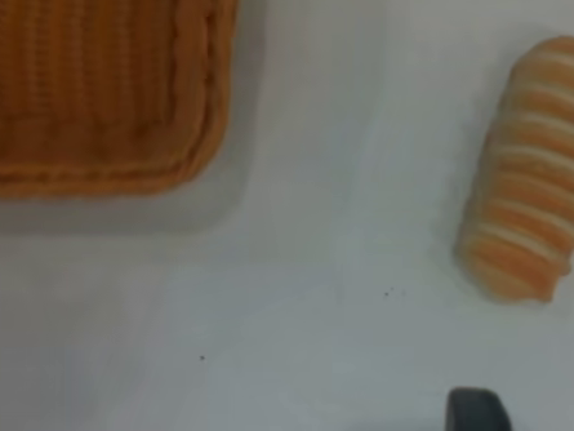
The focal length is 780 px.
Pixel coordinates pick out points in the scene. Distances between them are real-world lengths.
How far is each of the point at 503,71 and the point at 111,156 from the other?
226 mm

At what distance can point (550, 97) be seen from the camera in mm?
402

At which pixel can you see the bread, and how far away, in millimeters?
(544, 167), 390 millimeters

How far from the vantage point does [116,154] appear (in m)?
0.384

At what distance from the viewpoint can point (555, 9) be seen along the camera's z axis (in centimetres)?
46.0

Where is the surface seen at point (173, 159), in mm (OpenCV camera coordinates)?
(-50, -25, 350)

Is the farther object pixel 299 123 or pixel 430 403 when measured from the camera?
pixel 299 123

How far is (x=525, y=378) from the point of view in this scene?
404 mm

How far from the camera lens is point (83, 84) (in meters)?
0.450

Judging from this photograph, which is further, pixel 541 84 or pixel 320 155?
pixel 320 155

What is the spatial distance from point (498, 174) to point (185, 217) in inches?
6.67

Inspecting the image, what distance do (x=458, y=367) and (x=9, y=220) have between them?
10.03 inches

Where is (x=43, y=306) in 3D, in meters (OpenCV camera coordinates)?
(-0.129, 0.049, 0.425)

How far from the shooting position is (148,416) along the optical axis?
40.7 centimetres

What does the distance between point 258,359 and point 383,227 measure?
0.323 ft

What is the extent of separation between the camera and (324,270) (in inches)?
16.65

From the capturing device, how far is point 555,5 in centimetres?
46.1
